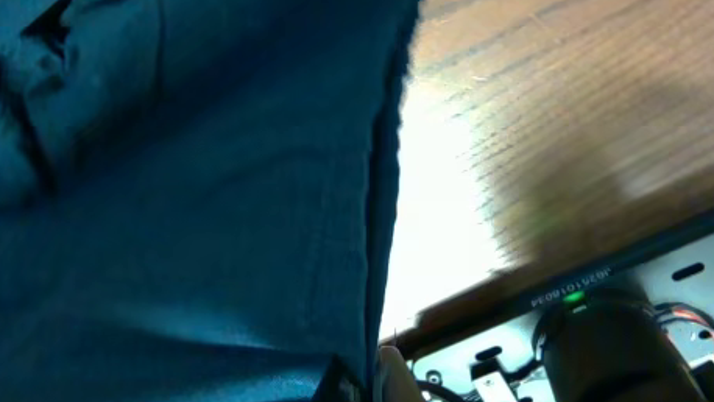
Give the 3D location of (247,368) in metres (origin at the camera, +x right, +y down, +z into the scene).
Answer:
(-0.066, 0.101, 0.304)

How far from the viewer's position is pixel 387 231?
0.293 m

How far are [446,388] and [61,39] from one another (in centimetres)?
28.8

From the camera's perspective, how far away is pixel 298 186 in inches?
11.05

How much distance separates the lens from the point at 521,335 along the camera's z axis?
277 mm

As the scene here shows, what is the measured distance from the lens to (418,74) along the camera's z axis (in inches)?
10.18

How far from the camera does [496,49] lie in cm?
24.9

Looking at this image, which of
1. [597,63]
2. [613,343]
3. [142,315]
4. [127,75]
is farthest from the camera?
[142,315]

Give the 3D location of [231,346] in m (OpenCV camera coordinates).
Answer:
(-0.075, 0.088, 0.305)

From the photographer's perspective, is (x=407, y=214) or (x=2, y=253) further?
(x=2, y=253)

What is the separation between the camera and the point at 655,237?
10.16 inches

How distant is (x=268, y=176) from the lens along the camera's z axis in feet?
0.920

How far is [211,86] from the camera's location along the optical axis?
0.276m

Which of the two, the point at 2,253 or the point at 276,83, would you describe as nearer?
the point at 276,83

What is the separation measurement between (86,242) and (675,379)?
0.305 m

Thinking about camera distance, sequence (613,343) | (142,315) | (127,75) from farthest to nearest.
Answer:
1. (142,315)
2. (127,75)
3. (613,343)

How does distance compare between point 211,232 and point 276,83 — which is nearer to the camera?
point 276,83

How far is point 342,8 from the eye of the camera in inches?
10.00

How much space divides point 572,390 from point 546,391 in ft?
0.217

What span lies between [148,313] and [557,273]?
0.245 m

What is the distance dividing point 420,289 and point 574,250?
9.1 centimetres

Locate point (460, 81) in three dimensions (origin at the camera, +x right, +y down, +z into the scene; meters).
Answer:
(0.053, -0.061, 0.257)

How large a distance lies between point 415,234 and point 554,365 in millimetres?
100
